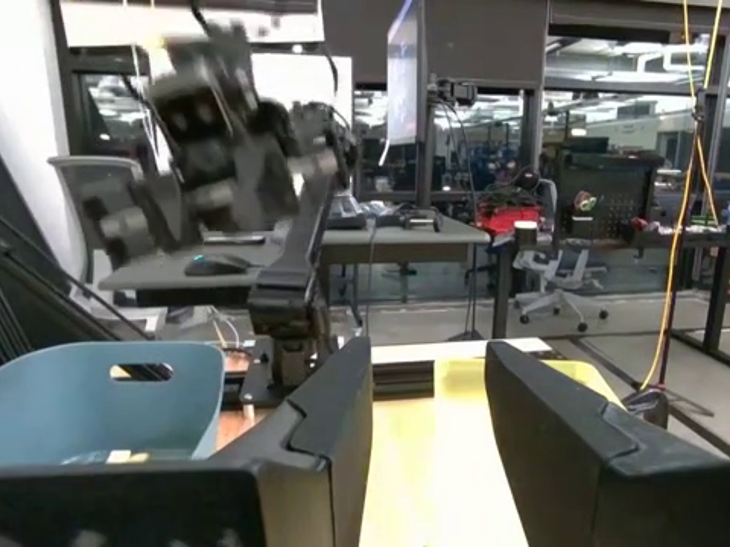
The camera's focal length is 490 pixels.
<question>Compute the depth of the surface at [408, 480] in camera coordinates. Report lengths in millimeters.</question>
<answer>around 468 millimeters</answer>
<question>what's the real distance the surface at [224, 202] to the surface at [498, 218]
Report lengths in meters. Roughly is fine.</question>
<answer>around 2.51 meters</answer>
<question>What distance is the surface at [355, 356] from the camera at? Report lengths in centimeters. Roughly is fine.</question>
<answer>around 9 centimeters</answer>
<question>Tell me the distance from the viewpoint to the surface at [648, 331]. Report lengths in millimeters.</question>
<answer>around 3321 millimeters</answer>
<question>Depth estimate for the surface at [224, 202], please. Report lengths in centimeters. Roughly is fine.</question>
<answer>around 35 centimeters</answer>
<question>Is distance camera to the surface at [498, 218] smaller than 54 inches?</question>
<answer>nope</answer>
